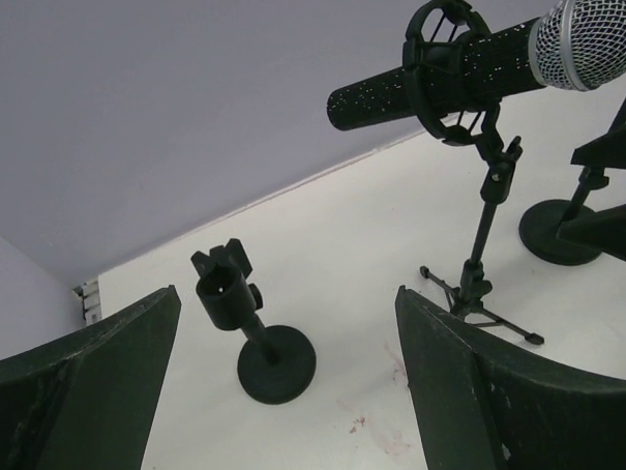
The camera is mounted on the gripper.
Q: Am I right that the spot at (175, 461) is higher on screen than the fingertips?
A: No.
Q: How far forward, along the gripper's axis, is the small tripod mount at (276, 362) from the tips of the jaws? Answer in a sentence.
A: The axial distance from the jaws to the small tripod mount at (276, 362) is 6.0 inches.
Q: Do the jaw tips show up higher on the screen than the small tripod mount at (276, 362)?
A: Yes.
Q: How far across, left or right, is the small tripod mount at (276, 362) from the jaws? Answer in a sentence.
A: The off-center distance of the small tripod mount at (276, 362) from the gripper centerline is 1.2 inches to the left.
